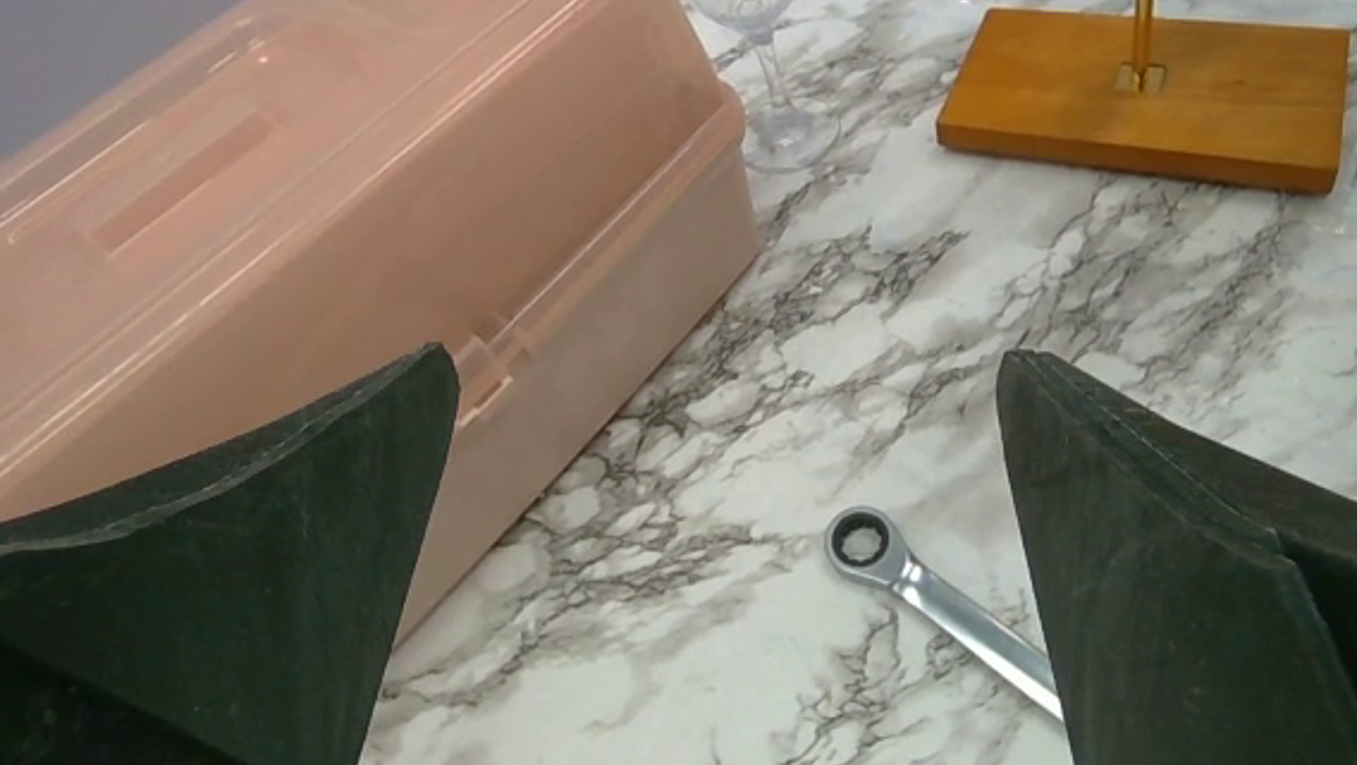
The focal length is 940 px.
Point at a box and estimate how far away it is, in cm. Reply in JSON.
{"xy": [459, 135], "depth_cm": 36.5}
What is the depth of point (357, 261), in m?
0.351
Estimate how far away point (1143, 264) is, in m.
0.489
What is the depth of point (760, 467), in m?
0.465
